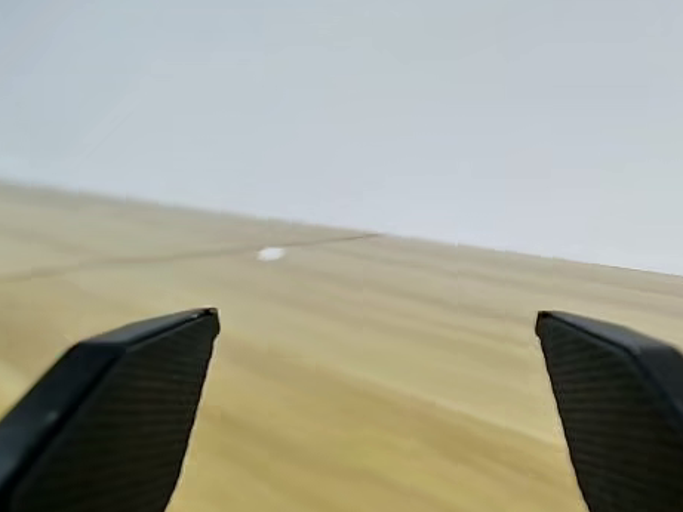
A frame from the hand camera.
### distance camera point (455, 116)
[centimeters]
59.3 centimeters

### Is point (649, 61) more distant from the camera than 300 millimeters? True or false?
true

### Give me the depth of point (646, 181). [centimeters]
49.3 centimeters

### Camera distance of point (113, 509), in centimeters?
6.3 centimeters

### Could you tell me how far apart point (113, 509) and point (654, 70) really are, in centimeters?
59.7 centimeters

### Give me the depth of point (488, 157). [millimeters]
583 millimeters

